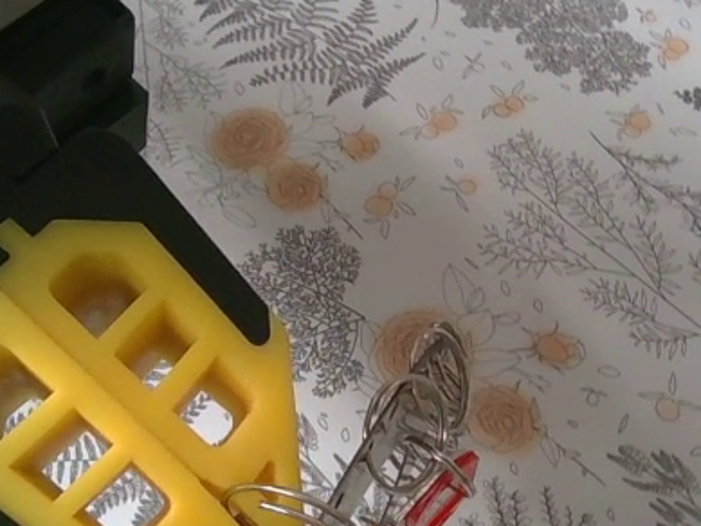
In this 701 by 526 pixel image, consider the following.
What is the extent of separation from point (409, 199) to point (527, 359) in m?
0.10

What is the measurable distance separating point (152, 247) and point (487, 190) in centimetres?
25.4

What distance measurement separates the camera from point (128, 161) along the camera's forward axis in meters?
0.10

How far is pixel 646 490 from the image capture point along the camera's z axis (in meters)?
0.25

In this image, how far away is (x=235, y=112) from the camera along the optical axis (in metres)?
0.37

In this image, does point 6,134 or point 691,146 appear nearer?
point 6,134

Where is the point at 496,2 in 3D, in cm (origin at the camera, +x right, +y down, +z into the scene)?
(8.2, -14.7, 40.3)

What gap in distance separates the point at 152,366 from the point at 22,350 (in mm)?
22

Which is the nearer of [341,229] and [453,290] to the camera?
[453,290]

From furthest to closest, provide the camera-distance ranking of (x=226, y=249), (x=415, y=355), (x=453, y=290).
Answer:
(x=226, y=249) → (x=453, y=290) → (x=415, y=355)

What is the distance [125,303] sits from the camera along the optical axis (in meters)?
0.11

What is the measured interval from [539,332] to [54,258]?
23.4cm

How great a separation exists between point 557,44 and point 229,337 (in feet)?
1.09

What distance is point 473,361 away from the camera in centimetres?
28.8

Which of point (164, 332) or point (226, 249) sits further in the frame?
point (226, 249)

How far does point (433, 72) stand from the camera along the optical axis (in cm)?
37.7

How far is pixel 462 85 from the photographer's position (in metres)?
0.37

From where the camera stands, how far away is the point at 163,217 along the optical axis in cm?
10.0

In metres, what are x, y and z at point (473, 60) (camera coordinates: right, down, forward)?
(0.065, -0.108, 0.380)

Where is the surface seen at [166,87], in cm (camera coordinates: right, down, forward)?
(-10.0, -9.5, 38.7)

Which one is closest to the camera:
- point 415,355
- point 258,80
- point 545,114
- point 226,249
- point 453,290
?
point 415,355

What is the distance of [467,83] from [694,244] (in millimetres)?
139

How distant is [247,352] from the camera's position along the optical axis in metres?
0.10
